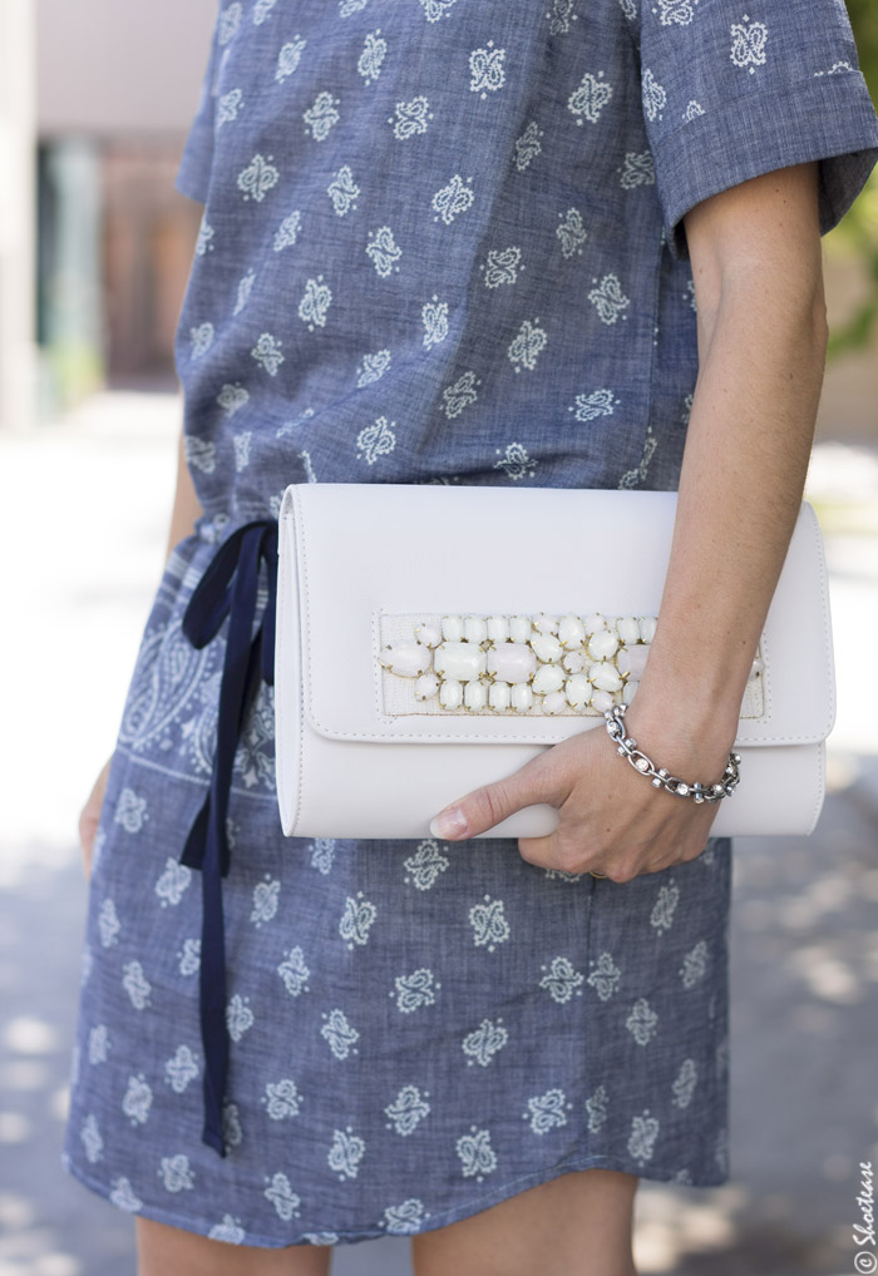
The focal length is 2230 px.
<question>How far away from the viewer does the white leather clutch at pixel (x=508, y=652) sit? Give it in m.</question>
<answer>1.087</answer>
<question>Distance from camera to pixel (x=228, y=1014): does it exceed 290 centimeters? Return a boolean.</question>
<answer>false</answer>
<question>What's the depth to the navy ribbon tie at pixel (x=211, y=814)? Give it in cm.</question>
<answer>118.0</answer>
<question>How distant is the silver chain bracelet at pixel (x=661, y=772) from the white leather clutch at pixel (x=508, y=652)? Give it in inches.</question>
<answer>3.9</answer>
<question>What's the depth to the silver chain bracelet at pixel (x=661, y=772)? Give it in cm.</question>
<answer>104.4</answer>
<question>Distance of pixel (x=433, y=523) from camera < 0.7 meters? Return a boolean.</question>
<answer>false</answer>
